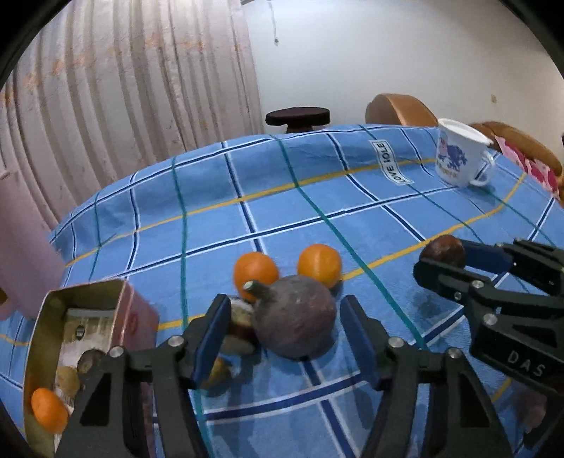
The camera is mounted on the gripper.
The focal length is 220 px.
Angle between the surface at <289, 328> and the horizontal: 41 degrees
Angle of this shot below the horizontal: 39 degrees
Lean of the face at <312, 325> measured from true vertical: 45 degrees
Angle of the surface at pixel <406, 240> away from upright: 90 degrees
